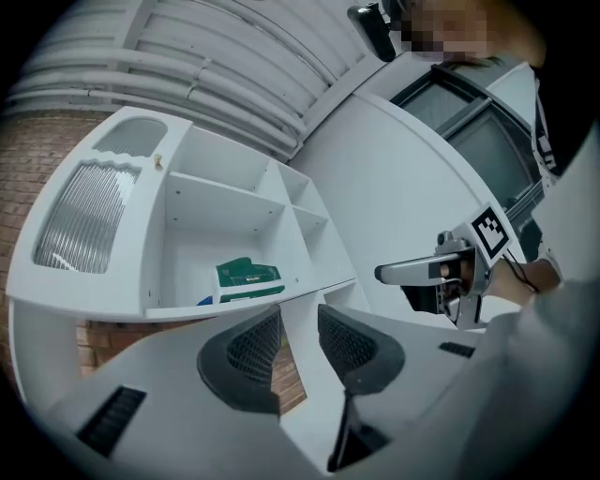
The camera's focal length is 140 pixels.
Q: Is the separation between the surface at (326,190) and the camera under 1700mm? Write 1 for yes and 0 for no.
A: 1
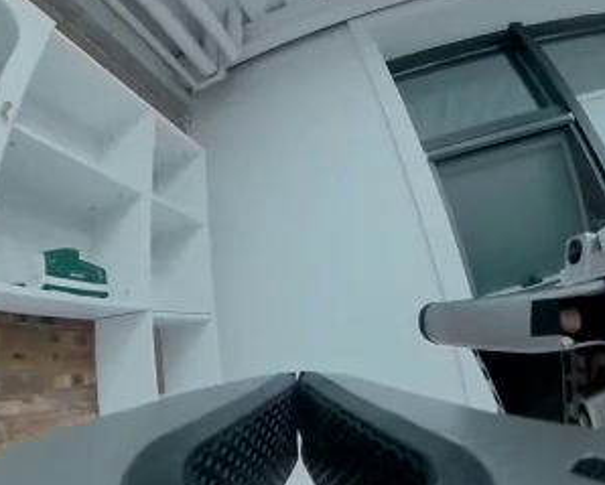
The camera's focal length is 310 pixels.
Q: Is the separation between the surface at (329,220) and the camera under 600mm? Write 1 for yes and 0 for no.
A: 0
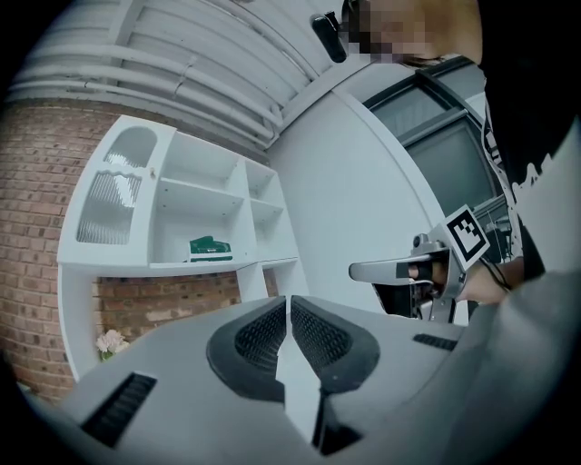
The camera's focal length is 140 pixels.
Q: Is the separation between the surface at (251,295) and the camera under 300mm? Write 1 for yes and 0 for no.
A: 0
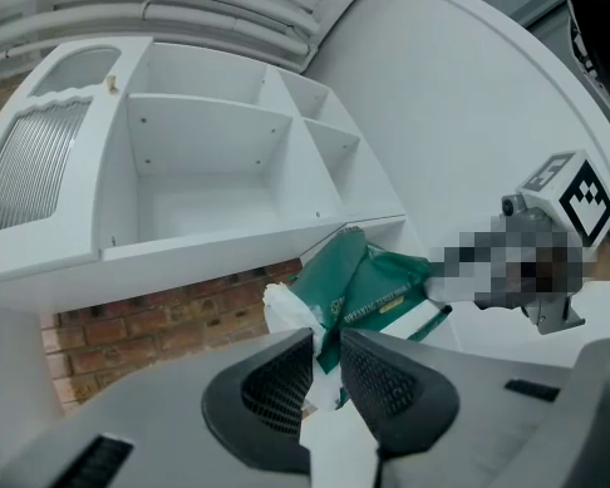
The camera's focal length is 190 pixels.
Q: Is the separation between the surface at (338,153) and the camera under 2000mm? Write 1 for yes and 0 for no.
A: 1
